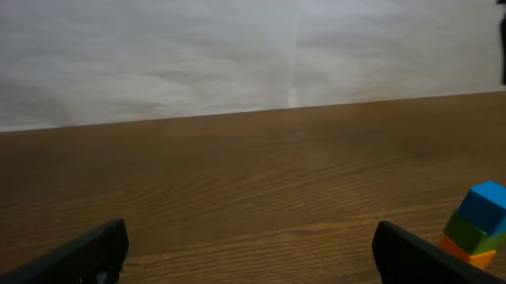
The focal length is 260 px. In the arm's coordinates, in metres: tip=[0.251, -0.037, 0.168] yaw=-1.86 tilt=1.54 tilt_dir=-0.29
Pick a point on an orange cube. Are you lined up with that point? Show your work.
Orange cube: at (481, 259)
Going straight down, the gripper lands: below the picture
Error right in the picture: about 0.199 m
Error up in the picture: about 0.093 m
Picture right, in the arm's axes = (cos(yaw), sin(yaw)) = (cos(-1.86), sin(-1.86)) = (-0.285, -0.958)
Picture up, in the arm's axes = (-sin(yaw), cos(yaw)) = (0.958, -0.285)
Move = error right * picture right + error up * picture up = 0.199 * (-0.285, -0.958) + 0.093 * (0.958, -0.285) = (0.032, -0.217) m
New position = tip + move = (0.251, -0.037) + (0.032, -0.217) = (0.283, -0.254) m
Length of the move = sqrt(0.032^2 + (-0.217)^2) = 0.219 m
Lined up (within 0.02 m)? 0.219 >= 0.02, so no
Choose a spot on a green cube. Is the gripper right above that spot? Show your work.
Green cube: at (470, 229)
Going straight down, the gripper lands: below the picture
Error right in the picture: about 0.186 m
Error up in the picture: about 0.101 m
Picture right, in the arm's axes = (cos(yaw), sin(yaw)) = (cos(-1.86), sin(-1.86)) = (-0.285, -0.958)
Picture up, in the arm's axes = (-sin(yaw), cos(yaw)) = (0.958, -0.285)
Move = error right * picture right + error up * picture up = 0.186 * (-0.285, -0.958) + 0.101 * (0.958, -0.285) = (0.044, -0.207) m
New position = tip + move = (0.251, -0.037) + (0.044, -0.207) = (0.295, -0.244) m
Length of the move = sqrt(0.044^2 + (-0.207)^2) = 0.212 m
Lined up (within 0.02 m)? 0.212 >= 0.02, so no
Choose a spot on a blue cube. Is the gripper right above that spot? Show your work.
Blue cube: at (485, 203)
Going straight down, the gripper lands: below the picture
Error right in the picture: about 0.187 m
Error up in the picture: about 0.102 m
Picture right, in the arm's axes = (cos(yaw), sin(yaw)) = (cos(-1.86), sin(-1.86)) = (-0.285, -0.958)
Picture up, in the arm's axes = (-sin(yaw), cos(yaw)) = (0.958, -0.285)
Move = error right * picture right + error up * picture up = 0.187 * (-0.285, -0.958) + 0.102 * (0.958, -0.285) = (0.044, -0.208) m
New position = tip + move = (0.251, -0.037) + (0.044, -0.208) = (0.295, -0.245) m
Length of the move = sqrt(0.044^2 + (-0.208)^2) = 0.213 m
Lined up (within 0.02 m)? 0.213 >= 0.02, so no
